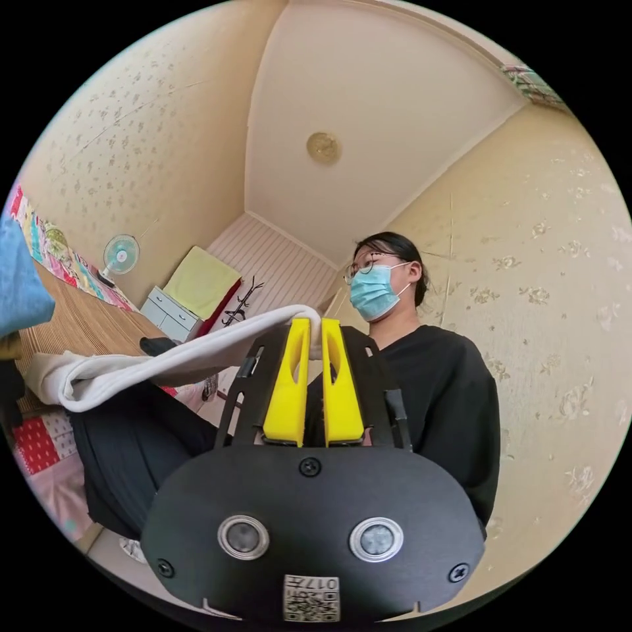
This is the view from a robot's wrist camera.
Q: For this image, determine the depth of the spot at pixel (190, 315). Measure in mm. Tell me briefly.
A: The spot at pixel (190, 315) has a depth from the camera of 3590mm.
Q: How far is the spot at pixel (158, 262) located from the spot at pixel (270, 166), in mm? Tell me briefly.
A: The estimated distance from the spot at pixel (270, 166) to the spot at pixel (158, 262) is 3188mm.
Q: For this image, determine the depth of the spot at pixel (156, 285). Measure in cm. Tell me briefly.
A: The distance from the camera to the spot at pixel (156, 285) is 323.1cm.
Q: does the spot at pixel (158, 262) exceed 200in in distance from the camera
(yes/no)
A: no
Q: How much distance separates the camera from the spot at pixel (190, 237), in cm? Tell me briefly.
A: The camera is separated from the spot at pixel (190, 237) by 345.1cm.
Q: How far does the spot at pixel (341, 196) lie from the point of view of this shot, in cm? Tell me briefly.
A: The spot at pixel (341, 196) appears at a camera distance of 325.7cm.
